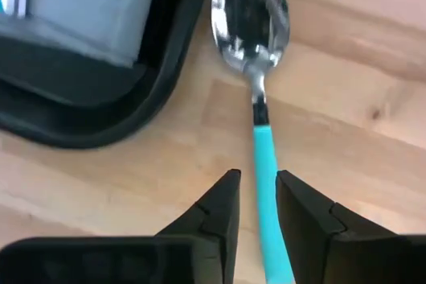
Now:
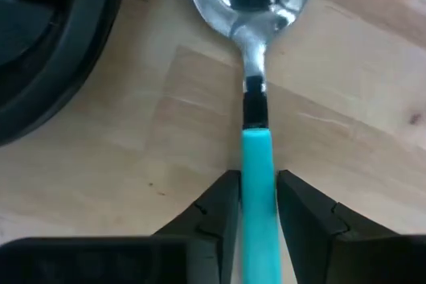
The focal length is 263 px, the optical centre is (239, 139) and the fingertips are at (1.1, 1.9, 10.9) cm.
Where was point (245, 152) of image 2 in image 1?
[255, 142]
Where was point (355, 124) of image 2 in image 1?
[333, 121]
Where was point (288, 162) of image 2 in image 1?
[288, 150]
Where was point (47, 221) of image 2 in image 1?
[136, 194]
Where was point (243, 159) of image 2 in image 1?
[255, 147]
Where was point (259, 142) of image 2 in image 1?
[263, 134]
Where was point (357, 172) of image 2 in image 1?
[338, 156]
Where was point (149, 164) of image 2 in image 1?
[198, 153]
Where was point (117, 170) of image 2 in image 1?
[179, 158]
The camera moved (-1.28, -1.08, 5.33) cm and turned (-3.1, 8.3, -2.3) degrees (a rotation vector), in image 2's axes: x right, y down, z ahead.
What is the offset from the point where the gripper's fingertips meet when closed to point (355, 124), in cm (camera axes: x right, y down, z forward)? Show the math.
Same point in image 1: (333, 121)
Lens distortion: small
Corrected for the turn = (333, 121) rotated by (3.1, -8.3, 2.3) degrees = (293, 111)
Disparity in x = 293 - 355 = -62 px
Pixels from centre = 293 - 239 = 54 px
Depth = (focal length * move right - pixels from centre * move ahead) / disparity = (263 * (-1.28) - 54 * 5.33) / (-62) = (-336.64 - 287.82) / (-62) = -624.46 / (-62) = 10.1 cm
Right of the camera = (x - centre x) * depth / focal length = (355 - 239) * 10.1 / 263 = 4.5 cm
Down from the camera = (y - centre y) * depth / focal length = (124 - 139) * 10.1 / 263 = -0.6 cm
From the fingertips = (right, down, depth) - fingertips = (4.5, -0.6, 10.1) - (1.1, 1.9, 10.9) = (3.4, -2.5, -0.8) cm
If I closed now, would that point be between the fingertips? no
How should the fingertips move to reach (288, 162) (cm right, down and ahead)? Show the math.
Same point in image 1: (288, 150)
Lens distortion: small
Corrected for the turn = (288, 150) rotated by (3.1, -8.3, 2.3) degrees = (249, 137)
Disparity in x = 249 - 288 = -39 px
Pixels from centre = 249 - 239 = 10 px
Depth = (focal length * move right - pixels from centre * move ahead) / disparity = (263 * (-1.28) - 10 * 5.33) / (-39) = (-336.64 - 53.3) / (-39) = -389.94 / (-39) = 10.0 cm
Right of the camera = (x - centre x) * depth / focal length = (288 - 239) * 10.0 / 263 = 1.9 cm
Down from the camera = (y - centre y) * depth / focal length = (162 - 139) * 10.0 / 263 = 0.9 cm
From the fingertips = (right, down, depth) - fingertips = (1.9, 0.9, 10.0) - (1.1, 1.9, 10.9) = (0.8, -1.0, -0.9) cm
If I closed now, would that point be between the fingertips? maybe
